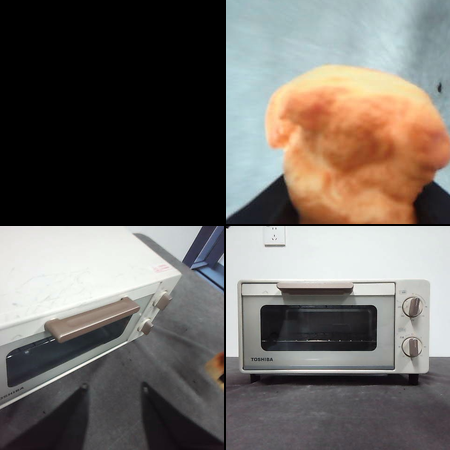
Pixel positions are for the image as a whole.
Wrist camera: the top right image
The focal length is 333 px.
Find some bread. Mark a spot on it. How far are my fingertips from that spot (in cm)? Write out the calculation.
Where the fingertips would meet: at (353, 165), depth ≈ 12.3 cm
Bread: at (359, 168), depth ≈ 7.9 cm
Forward = object depth - fingertip depth = 7.9 - 12.3 = -4.4 cm
Right of the fingertips ≈ 0.1 cm
Down from the fingertips ≈ -1.0 cm
Total distance = sqrt(forward^2 + right^2 + down^2) = sqrt((-4.4)^2 + 0.1^2 + (-1.0)^2) = 4.5 cm
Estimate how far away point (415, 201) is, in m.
0.089
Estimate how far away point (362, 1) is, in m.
0.193
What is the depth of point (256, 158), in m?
0.230
